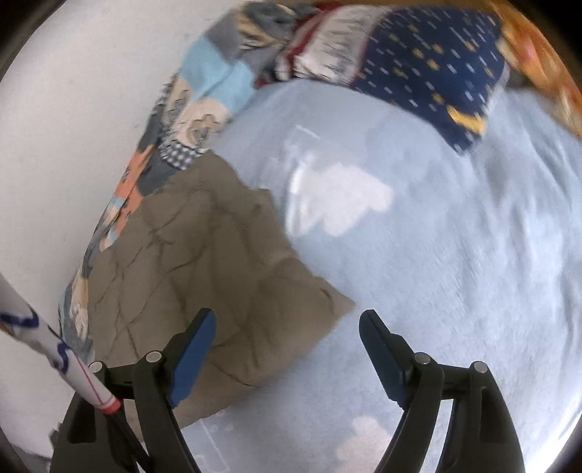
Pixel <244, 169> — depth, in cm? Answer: 37.0 cm
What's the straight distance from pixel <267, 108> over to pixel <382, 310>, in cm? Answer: 47.7 cm
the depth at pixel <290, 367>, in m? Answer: 0.193 m
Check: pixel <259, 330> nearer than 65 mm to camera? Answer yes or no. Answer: No
